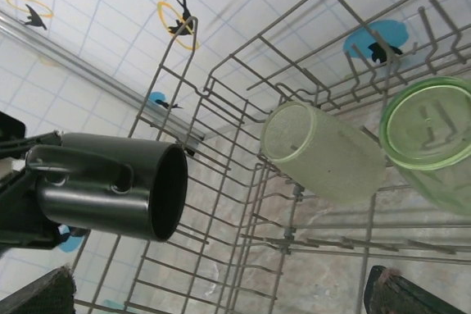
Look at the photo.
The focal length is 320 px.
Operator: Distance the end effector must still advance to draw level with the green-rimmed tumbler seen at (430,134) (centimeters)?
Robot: 12.5 centimeters
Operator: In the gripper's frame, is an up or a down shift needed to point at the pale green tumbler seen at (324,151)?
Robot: down
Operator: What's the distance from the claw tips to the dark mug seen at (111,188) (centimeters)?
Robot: 14.4 centimeters
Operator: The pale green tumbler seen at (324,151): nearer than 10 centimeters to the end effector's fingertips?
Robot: no
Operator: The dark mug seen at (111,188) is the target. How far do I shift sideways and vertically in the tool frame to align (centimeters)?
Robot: left: 7.2 centimeters and down: 3.5 centimeters
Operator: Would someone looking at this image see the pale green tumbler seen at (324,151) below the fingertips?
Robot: no
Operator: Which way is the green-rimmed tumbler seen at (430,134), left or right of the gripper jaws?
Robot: right
